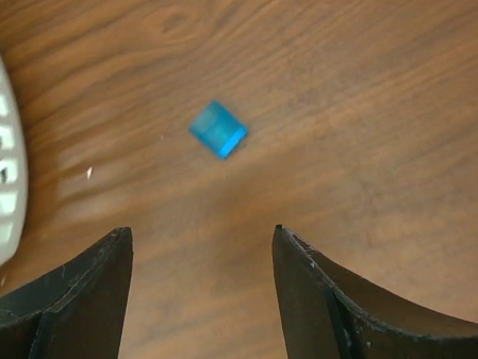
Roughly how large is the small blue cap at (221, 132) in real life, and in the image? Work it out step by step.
Physical size ~ 3.2 cm
Endpoints: (200, 113), (236, 146)
Size in the image = sqrt((236 - 200)**2 + (146 - 113)**2) = 49 px
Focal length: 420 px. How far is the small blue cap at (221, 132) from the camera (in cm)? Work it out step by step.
Distance = focal length * physical size / size in the image = 420 * 3.2 / 49 = 27.4 cm
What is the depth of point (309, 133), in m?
0.269
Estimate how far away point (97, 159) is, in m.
0.293
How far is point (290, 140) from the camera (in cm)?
27.1
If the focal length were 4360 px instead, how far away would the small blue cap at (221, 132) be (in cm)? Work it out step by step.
Distance = focal length * physical size / size in the image = 4360 * 3.2 / 49 = 284.7 cm
